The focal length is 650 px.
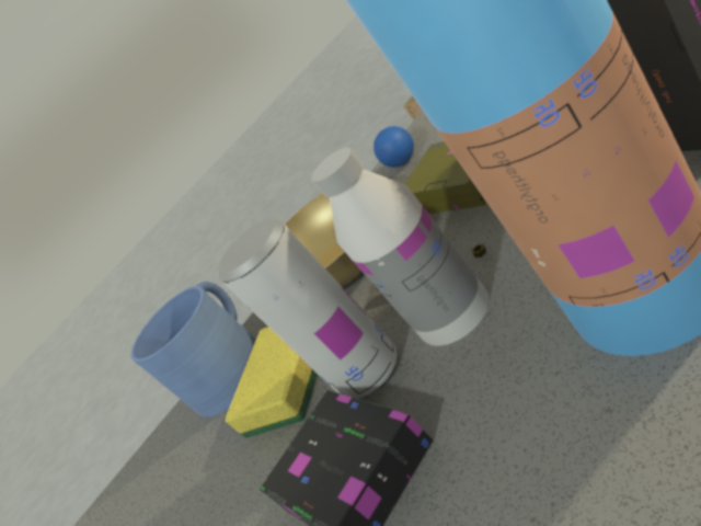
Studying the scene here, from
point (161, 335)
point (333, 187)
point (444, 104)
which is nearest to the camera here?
point (444, 104)

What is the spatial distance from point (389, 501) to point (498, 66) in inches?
9.44

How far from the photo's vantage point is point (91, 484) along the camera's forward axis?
8.410ft

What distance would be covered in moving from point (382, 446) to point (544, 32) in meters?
0.230

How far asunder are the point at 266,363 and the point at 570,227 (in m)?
0.296

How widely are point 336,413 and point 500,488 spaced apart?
0.117 meters

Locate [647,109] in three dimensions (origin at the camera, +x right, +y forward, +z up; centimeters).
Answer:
(12.6, 27.5, 6.5)

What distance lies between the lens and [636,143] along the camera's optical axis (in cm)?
27.2

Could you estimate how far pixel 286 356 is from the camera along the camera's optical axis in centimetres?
50.4

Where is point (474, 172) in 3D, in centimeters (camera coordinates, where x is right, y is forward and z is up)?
(5.7, 29.6, 4.1)

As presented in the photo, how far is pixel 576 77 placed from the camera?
252 mm

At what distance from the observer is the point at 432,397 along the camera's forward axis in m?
0.409

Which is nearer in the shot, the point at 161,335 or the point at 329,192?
the point at 329,192

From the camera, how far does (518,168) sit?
0.904 feet

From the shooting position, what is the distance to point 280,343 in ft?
1.719

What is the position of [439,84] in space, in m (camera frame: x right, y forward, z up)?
(0.036, 0.262, 0.072)

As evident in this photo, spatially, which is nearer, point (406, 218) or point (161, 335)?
point (406, 218)

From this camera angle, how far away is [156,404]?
270.9 centimetres

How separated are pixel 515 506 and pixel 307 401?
20.2cm

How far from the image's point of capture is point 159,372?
53.4 centimetres

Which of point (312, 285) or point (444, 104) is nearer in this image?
point (444, 104)

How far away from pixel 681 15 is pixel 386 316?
278 mm

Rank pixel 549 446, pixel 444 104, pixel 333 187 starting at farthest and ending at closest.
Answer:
pixel 333 187, pixel 549 446, pixel 444 104
